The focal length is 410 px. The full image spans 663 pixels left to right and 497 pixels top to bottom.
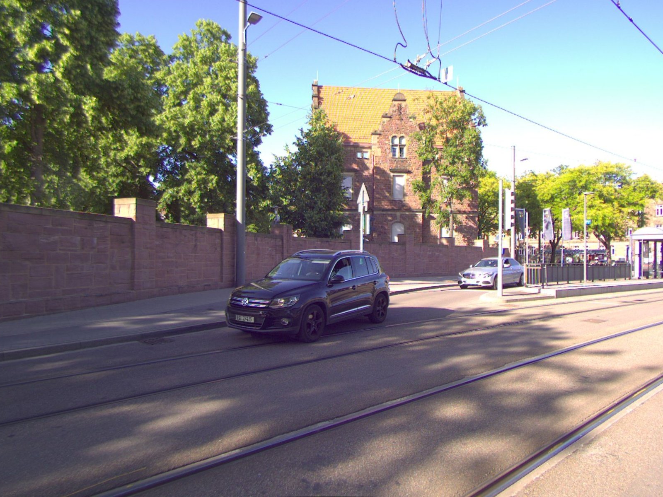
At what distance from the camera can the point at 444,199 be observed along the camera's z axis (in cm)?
3735

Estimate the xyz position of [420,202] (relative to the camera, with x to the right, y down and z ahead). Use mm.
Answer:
(9433, -4653, 43046)

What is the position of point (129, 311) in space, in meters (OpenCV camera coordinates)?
(-4.56, 1.36, 9.20)

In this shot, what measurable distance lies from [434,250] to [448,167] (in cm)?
1054

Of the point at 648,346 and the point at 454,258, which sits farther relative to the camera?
the point at 454,258

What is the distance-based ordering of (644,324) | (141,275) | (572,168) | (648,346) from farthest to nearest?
(572,168)
(141,275)
(644,324)
(648,346)

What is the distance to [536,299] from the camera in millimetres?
13983

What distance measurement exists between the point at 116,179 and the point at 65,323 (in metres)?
26.9

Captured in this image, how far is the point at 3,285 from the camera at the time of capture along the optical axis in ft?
26.9

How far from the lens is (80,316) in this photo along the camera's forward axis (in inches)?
336

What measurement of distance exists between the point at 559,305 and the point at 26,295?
46.2 ft

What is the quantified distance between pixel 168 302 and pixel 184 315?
78.7 inches

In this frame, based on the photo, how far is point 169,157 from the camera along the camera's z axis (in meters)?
38.4

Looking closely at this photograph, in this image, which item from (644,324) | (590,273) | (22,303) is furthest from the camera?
(590,273)

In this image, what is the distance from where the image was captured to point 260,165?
34.0 m

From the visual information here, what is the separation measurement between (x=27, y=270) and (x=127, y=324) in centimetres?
278

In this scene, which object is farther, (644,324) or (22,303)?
(644,324)

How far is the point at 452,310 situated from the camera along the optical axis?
11158mm

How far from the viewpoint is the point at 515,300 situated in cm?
1359

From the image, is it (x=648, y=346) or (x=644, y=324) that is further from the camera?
(x=644, y=324)

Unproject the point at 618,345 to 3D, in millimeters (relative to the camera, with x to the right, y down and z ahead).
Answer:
(4915, 1597, 6984)

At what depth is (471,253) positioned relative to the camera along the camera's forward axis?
104 ft

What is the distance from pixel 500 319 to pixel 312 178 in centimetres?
1659
